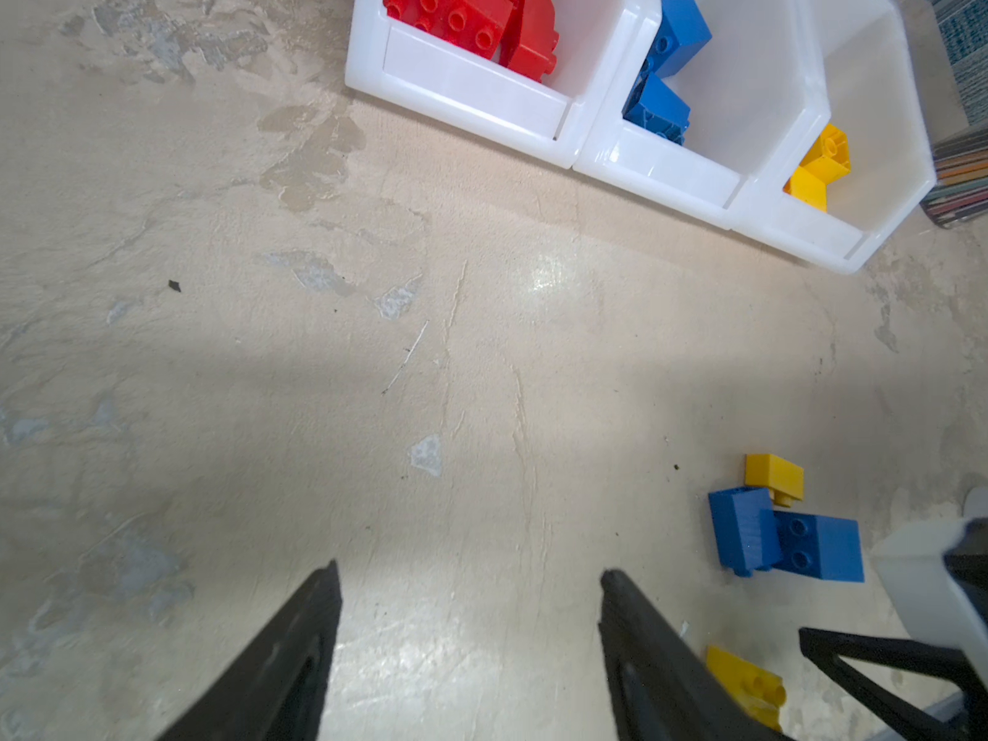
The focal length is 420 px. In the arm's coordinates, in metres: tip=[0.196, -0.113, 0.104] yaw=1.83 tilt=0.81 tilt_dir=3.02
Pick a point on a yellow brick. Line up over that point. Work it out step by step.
Yellow brick: pixel (770, 472)
Going straight down, the gripper lands at: (387, 544)
Offset right in the image ≈ 0.226 m
Offset up in the image ≈ 0.028 m
Image right, in the arm's axes = (cos(yaw), sin(yaw)) = (cos(1.83), sin(1.83)) = (-0.256, 0.967)
Image up, in the arm's axes = (-sin(yaw), cos(yaw)) = (-0.967, -0.256)
Move = offset right * image right + offset up * image up = 0.226 * (-0.256, 0.967) + 0.028 * (-0.967, -0.256) = (-0.085, 0.211) m
Target = tip + move = (0.196, -0.113) + (-0.085, 0.211) = (0.111, 0.098) m
Length of the move = sqrt((-0.085)^2 + 0.211^2) = 0.227 m
Lined up to begin with (within 0.02 m)? 0.227 >= 0.02, so no
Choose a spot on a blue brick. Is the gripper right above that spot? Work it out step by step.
Blue brick: pixel (654, 109)
Going straight down, the gripper lands at: (387, 544)
Offset right in the image ≈ 0.156 m
Offset up in the image ≈ 0.242 m
Image right, in the arm's axes = (cos(yaw), sin(yaw)) = (cos(1.83), sin(1.83)) = (-0.256, 0.967)
Image up, in the arm's axes = (-sin(yaw), cos(yaw)) = (-0.967, -0.256)
Move = offset right * image right + offset up * image up = 0.156 * (-0.256, 0.967) + 0.242 * (-0.967, -0.256) = (-0.274, 0.089) m
Target = tip + move = (0.196, -0.113) + (-0.274, 0.089) = (-0.078, -0.024) m
Length of the move = sqrt((-0.274)^2 + 0.089^2) = 0.288 m
Lined up (within 0.02 m)? 0.288 >= 0.02, so no
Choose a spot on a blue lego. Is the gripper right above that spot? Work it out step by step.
Blue lego: pixel (741, 507)
Going straight down, the gripper lands at: (387, 544)
Offset right in the image ≈ 0.196 m
Offset up in the image ≈ 0.009 m
Image right, in the arm's axes = (cos(yaw), sin(yaw)) = (cos(1.83), sin(1.83)) = (-0.256, 0.967)
Image up, in the arm's axes = (-sin(yaw), cos(yaw)) = (-0.967, -0.256)
Move = offset right * image right + offset up * image up = 0.196 * (-0.256, 0.967) + 0.009 * (-0.967, -0.256) = (-0.059, 0.187) m
Target = tip + move = (0.196, -0.113) + (-0.059, 0.187) = (0.137, 0.074) m
Length of the move = sqrt((-0.059)^2 + 0.187^2) = 0.196 m
Lined up (within 0.02 m)? 0.196 >= 0.02, so no
